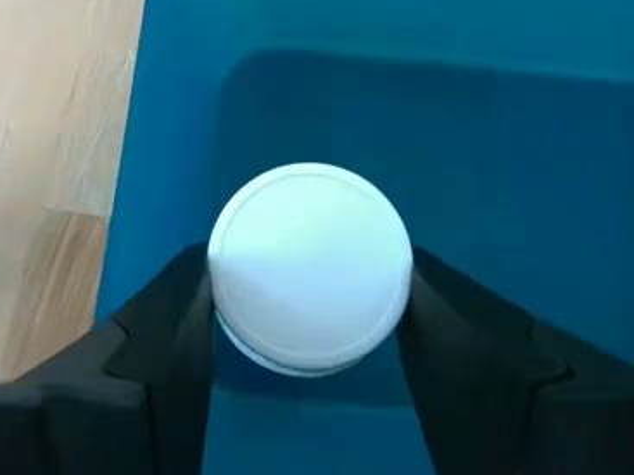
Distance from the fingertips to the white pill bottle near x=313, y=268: 11 mm.
